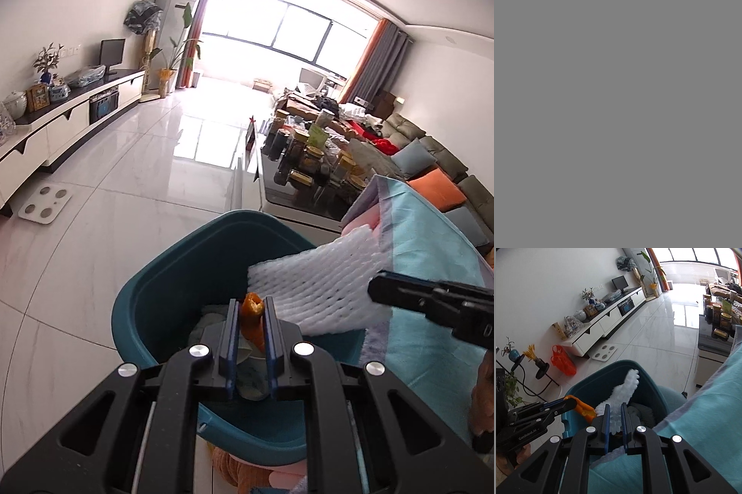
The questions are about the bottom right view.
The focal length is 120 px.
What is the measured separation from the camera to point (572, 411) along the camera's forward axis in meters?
0.245

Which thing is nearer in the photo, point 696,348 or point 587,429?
point 587,429

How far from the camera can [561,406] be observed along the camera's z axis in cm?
15.5

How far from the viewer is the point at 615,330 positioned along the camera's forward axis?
181.5 centimetres

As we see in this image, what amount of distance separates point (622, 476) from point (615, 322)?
191.3 cm

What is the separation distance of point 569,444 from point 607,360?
136.5cm

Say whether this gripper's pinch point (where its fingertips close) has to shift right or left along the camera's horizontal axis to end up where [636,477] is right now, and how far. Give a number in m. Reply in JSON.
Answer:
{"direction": "right", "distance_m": 0.021}

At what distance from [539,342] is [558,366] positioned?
1.442 ft

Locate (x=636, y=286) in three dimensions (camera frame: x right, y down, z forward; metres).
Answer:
(0.459, -2.169, 2.368)

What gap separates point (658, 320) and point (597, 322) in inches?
36.95

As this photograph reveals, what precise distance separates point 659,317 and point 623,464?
2016mm

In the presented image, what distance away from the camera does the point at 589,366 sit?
1470mm

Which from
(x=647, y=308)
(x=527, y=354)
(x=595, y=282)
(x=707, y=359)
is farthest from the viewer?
(x=647, y=308)

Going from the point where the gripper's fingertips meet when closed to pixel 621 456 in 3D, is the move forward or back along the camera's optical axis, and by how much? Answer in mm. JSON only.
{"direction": "back", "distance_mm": 22}

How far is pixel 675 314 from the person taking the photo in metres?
1.636

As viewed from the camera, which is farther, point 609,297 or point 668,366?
point 609,297

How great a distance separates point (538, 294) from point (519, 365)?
99.8 cm

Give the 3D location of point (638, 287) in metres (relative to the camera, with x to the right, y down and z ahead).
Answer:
(0.453, -1.834, 2.058)

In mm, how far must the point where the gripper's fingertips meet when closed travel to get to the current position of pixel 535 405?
150

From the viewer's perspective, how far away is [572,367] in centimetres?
145.5

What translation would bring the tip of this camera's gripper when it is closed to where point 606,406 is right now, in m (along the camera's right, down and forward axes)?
(-0.009, -0.009, -0.013)

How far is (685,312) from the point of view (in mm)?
1590

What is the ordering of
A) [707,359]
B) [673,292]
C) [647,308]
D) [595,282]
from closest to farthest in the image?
[707,359] < [595,282] < [647,308] < [673,292]

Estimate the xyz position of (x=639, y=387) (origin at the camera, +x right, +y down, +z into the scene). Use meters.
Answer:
(0.048, 0.037, 0.262)

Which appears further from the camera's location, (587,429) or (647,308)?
(647,308)

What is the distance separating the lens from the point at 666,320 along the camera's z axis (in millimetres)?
1597

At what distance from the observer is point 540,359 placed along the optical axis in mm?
1183
